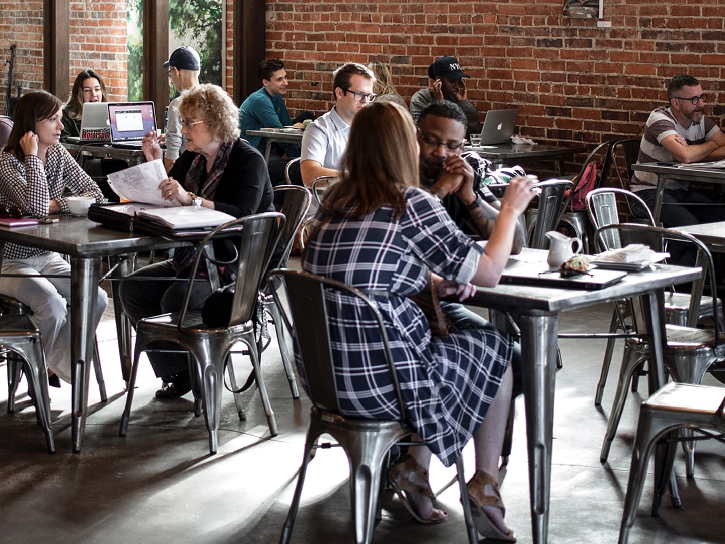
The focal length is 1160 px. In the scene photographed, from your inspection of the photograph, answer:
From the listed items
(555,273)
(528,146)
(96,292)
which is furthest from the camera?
(528,146)

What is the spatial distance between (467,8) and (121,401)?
4865 mm

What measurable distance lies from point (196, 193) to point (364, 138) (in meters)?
1.63

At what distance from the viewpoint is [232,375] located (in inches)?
180

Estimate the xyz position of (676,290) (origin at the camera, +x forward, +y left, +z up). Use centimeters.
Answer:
(678, -182, -11)

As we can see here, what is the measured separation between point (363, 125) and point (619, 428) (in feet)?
6.30

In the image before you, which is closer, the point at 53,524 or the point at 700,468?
the point at 53,524

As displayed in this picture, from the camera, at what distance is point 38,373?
153 inches

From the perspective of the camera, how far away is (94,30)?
8532 millimetres

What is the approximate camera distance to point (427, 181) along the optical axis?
3.60 m

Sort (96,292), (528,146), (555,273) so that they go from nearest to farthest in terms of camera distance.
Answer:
(555,273), (96,292), (528,146)

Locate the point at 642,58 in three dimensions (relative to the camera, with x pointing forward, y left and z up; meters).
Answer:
(7.51, -1.80, 1.38)

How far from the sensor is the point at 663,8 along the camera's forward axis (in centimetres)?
738

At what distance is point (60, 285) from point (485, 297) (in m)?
2.12

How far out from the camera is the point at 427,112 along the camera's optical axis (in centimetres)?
363

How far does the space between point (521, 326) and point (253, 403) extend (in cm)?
178

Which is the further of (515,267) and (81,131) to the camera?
(81,131)

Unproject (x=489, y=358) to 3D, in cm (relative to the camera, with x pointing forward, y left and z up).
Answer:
(307, -34, -23)

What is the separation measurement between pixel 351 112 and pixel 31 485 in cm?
255

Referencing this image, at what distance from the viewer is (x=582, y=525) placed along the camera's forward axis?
3.36 m

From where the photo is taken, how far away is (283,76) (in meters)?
8.22

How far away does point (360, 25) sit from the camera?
29.6 ft

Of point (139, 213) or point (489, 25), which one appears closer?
point (139, 213)
